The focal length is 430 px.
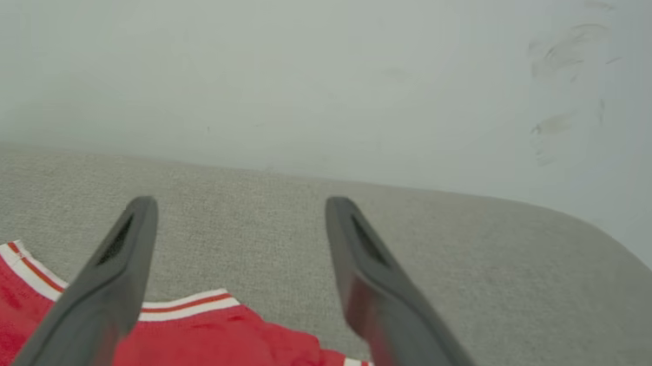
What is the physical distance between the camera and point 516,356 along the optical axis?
272 millimetres

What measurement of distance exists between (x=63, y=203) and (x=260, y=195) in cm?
16.5

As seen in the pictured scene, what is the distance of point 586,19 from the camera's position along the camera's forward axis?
543 mm

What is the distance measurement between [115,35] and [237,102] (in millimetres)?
180

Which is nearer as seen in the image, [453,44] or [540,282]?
[540,282]

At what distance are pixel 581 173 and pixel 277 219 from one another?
1.573 feet

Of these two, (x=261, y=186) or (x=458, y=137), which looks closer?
(x=261, y=186)

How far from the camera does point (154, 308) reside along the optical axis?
0.768ft

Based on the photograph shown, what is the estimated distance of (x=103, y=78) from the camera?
0.53 meters

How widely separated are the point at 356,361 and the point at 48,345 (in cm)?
19.1

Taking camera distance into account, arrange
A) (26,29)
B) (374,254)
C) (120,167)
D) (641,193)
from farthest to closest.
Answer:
1. (641,193)
2. (26,29)
3. (120,167)
4. (374,254)

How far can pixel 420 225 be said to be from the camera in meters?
0.38

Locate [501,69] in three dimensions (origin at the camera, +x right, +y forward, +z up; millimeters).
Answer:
(207, 564, 137)

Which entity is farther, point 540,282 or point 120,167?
point 120,167

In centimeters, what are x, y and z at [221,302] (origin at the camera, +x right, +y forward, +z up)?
(-6.0, 24.2, -7.0)

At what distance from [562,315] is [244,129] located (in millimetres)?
408

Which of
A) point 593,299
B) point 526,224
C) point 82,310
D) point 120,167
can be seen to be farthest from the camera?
point 526,224

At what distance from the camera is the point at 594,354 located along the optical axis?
0.29 m

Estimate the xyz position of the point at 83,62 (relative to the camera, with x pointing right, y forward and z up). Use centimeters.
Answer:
(-32.1, 51.8, 16.3)

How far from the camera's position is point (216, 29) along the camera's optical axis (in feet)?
1.69

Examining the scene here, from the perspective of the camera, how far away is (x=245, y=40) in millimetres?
524

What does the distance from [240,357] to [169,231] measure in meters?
0.13

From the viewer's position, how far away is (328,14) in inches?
20.42
